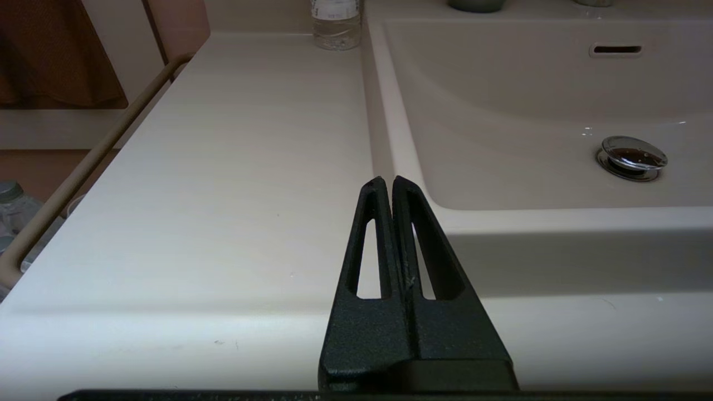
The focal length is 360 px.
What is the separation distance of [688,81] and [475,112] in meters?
0.263

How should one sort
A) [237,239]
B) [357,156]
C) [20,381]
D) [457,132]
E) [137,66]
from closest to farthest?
[20,381] < [237,239] < [357,156] < [457,132] < [137,66]

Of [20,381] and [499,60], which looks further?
[499,60]

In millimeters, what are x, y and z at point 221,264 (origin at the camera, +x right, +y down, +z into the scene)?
(-89, 39, 236)

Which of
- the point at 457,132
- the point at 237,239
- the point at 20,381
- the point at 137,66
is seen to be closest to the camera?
the point at 20,381

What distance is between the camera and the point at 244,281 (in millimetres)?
227

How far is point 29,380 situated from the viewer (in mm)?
181

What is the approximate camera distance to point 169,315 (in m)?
0.205

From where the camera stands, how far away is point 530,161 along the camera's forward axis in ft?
1.365

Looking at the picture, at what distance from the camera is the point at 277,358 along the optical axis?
0.621ft

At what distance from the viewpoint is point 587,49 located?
442 mm

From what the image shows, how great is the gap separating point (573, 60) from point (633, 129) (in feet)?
0.408

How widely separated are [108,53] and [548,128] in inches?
25.43

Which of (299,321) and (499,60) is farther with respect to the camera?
(499,60)

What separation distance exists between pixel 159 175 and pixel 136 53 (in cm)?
37.0

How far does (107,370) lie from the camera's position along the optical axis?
185 millimetres

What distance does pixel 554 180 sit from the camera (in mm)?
392

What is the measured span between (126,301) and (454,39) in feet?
1.391

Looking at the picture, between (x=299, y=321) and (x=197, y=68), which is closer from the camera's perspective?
(x=299, y=321)

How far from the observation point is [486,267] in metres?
0.172

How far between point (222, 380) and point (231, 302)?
4.6 cm

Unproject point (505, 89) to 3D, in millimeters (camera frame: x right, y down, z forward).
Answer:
(190, -149, 461)

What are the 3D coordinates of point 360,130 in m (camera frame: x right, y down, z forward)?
(0.003, -0.074, 0.356)
